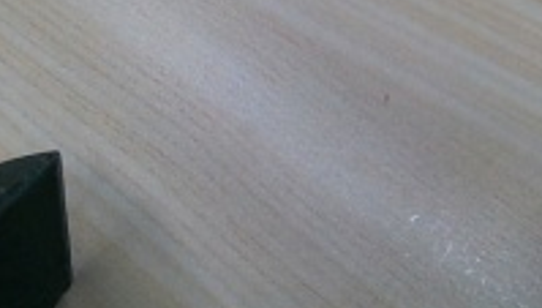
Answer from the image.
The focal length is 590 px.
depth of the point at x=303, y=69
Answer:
around 4.5 in
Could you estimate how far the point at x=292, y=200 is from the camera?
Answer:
around 4.1 in
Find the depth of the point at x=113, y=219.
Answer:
around 4.1 in
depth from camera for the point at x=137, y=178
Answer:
around 4.2 in
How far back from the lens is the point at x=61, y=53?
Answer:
around 4.7 in
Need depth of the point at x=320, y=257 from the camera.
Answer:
around 3.9 in
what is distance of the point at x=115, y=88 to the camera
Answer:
around 4.5 in
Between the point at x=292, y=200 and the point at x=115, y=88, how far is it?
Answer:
around 1.6 in
